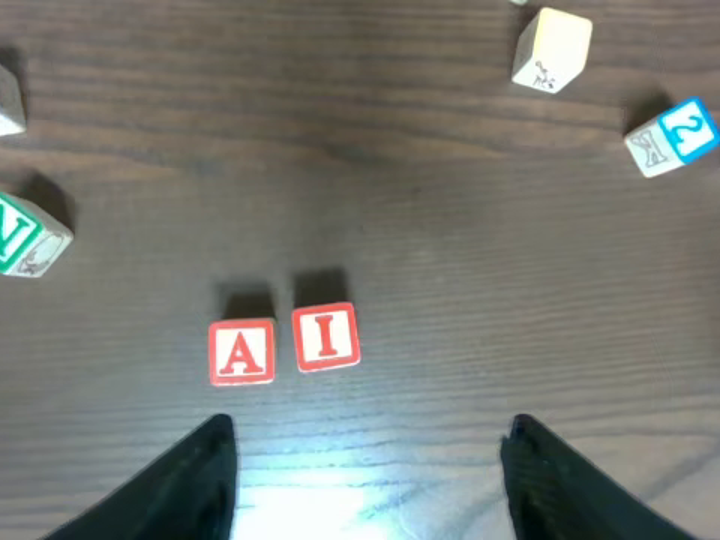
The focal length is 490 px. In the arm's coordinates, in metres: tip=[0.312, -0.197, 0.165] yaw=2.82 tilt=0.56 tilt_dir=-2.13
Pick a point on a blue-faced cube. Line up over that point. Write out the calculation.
Blue-faced cube: pixel (674, 140)
Spot straight below the gripper: (322, 366)
Gap right in the image ≈ 0.188 m
Gap up in the image ≈ 0.120 m
Image right, in the arm's axes = (cos(yaw), sin(yaw)) = (cos(2.82), sin(2.82)) = (-0.949, 0.316)
Image up, in the arm's axes = (-sin(yaw), cos(yaw)) = (-0.316, -0.949)
Move = gap right * image right + gap up * image up = 0.188 * (-0.949, 0.316) + 0.120 * (-0.316, -0.949) = (-0.216, -0.054) m
Goal = tip + move = (0.312, -0.197) + (-0.216, -0.054) = (0.096, -0.251) m
Distance to move = sqrt((-0.216)^2 + (-0.054)^2) = 0.223 m
Lined up already (within 0.02 m)? 0.223 >= 0.02, so no
